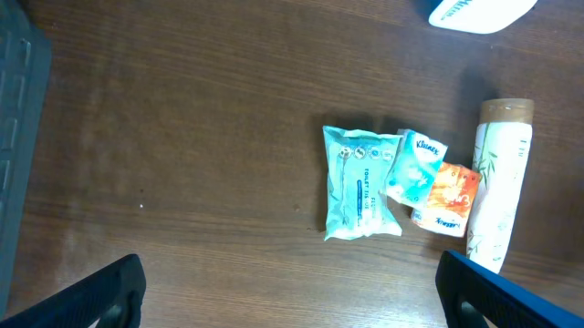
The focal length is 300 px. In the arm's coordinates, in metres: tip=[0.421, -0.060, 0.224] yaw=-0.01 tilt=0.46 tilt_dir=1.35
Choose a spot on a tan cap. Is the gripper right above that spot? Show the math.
Tan cap: pixel (499, 109)
Spot straight below the gripper: (270, 193)
Gap right in the picture ~ 0.240 m
Gap up in the picture ~ 0.093 m
Picture right, in the arm's axes = (cos(yaw), sin(yaw)) = (cos(-0.01), sin(-0.01)) = (1.000, -0.010)
Picture up, in the arm's axes = (-sin(yaw), cos(yaw)) = (0.010, 1.000)
Move = gap right * picture right + gap up * picture up = 0.240 * (1.000, -0.010) + 0.093 * (0.010, 1.000) = (0.241, 0.091) m
New position = tip + move = (0.421, -0.060) + (0.241, 0.091) = (0.662, 0.031) m
Length of the move = sqrt(0.241**2 + 0.091**2) = 0.258 m
Lined up (within 0.02 m)? 0.258 >= 0.02, so no
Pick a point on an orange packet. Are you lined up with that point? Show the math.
Orange packet: pixel (443, 218)
Spot straight below the gripper: (270, 193)
Gap right in the picture ~ 0.189 m
Gap up in the picture ~ -0.025 m
Picture right, in the arm's axes = (cos(yaw), sin(yaw)) = (cos(-0.01), sin(-0.01)) = (1.000, -0.010)
Picture up, in the arm's axes = (-sin(yaw), cos(yaw)) = (0.010, 1.000)
Move = gap right * picture right + gap up * picture up = 0.189 * (1.000, -0.010) + (-0.025) * (0.010, 1.000) = (0.189, -0.027) m
New position = tip + move = (0.421, -0.060) + (0.189, -0.027) = (0.610, -0.087) m
Length of the move = sqrt(0.189**2 + (-0.027)**2) = 0.191 m
Lined up (within 0.02 m)? 0.191 >= 0.02, so no
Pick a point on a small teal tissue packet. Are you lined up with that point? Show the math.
Small teal tissue packet: pixel (361, 149)
Spot straight below the gripper: (270, 193)
Gap right in the picture ~ 0.093 m
Gap up in the picture ~ 0.049 m
Picture right, in the arm's axes = (cos(yaw), sin(yaw)) = (cos(-0.01), sin(-0.01)) = (1.000, -0.010)
Picture up, in the arm's axes = (-sin(yaw), cos(yaw)) = (0.010, 1.000)
Move = gap right * picture right + gap up * picture up = 0.093 * (1.000, -0.010) + 0.049 * (0.010, 1.000) = (0.093, 0.048) m
New position = tip + move = (0.421, -0.060) + (0.093, 0.048) = (0.514, -0.012) m
Length of the move = sqrt(0.093**2 + 0.048**2) = 0.105 m
Lined up (within 0.02 m)? 0.105 >= 0.02, so no
